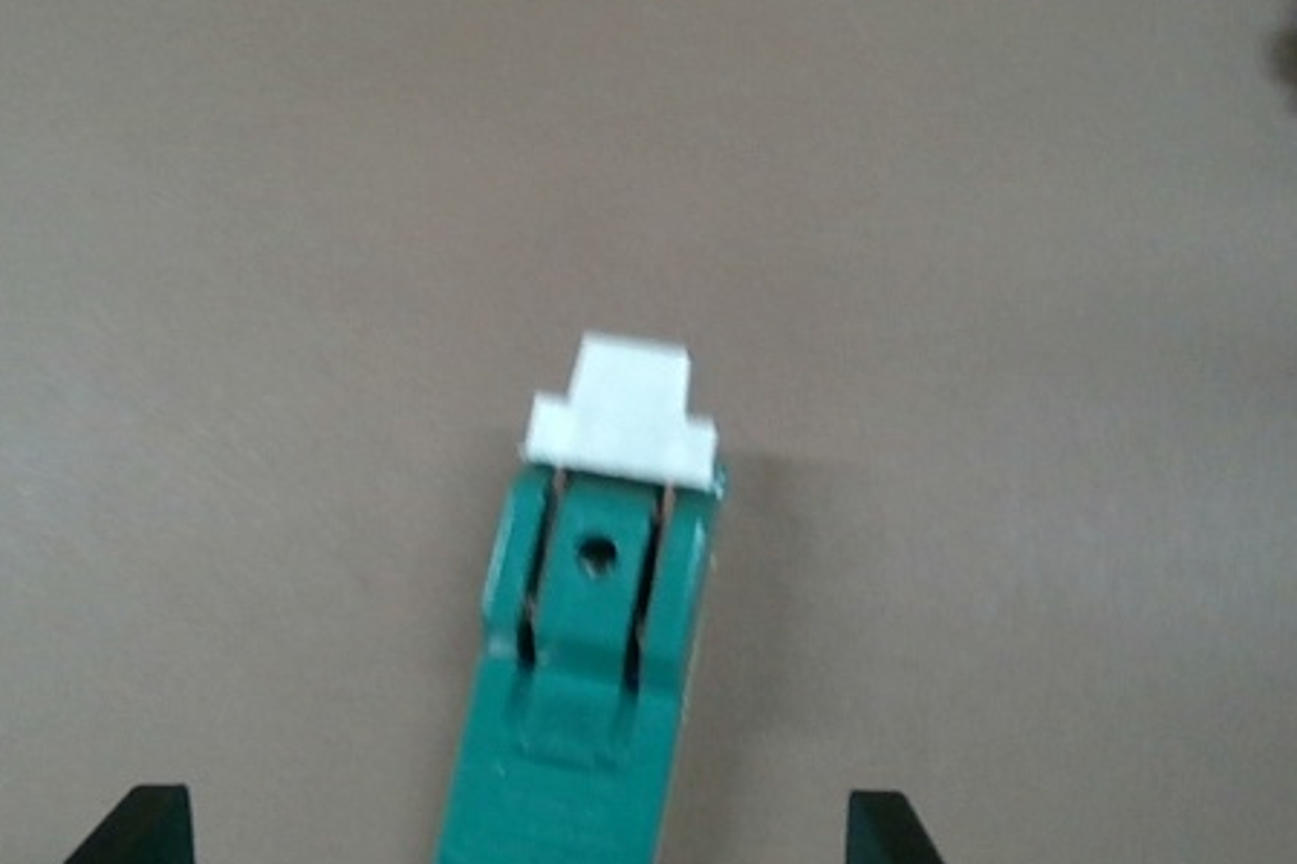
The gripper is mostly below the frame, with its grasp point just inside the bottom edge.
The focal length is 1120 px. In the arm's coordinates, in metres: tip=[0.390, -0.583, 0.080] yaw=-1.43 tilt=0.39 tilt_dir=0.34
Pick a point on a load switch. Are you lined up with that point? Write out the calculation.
Load switch: at (576, 810)
Going straight down, the gripper lands at: (567, 833)
Offset right in the image ≈ 0.002 m
Offset up in the image ≈ 0.005 m
Image right, in the arm's axes = (cos(yaw), sin(yaw)) = (cos(-1.43), sin(-1.43)) = (0.140, -0.990)
Image up, in the arm's axes = (-sin(yaw), cos(yaw)) = (0.990, 0.140)
Move = offset right × image right + offset up × image up = 0.002 × (0.140, -0.990) + 0.005 × (0.990, 0.140) = (0.005, -0.001) m
Goal = tip + move = (0.390, -0.583) + (0.005, -0.001) = (0.395, -0.584) m
Distance to move = √(0.005² + (-0.001)²) = 0.005 m
Lined up (within 0.02 m)? 0.005 < 0.02, so yes
